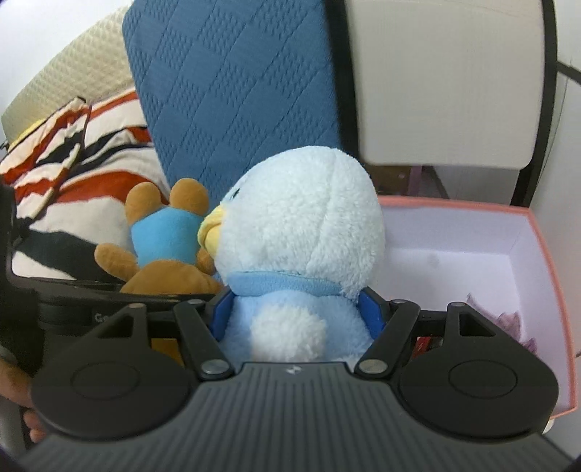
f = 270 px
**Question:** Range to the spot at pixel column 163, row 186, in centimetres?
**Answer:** 56.2

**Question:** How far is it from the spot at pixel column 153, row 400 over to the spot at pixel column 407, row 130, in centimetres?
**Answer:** 35.0

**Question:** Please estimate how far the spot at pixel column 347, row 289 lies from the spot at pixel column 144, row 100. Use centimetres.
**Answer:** 50.4

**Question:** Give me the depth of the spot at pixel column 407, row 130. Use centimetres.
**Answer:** 30.1

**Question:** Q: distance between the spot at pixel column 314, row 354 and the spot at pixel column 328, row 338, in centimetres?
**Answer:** 0.9

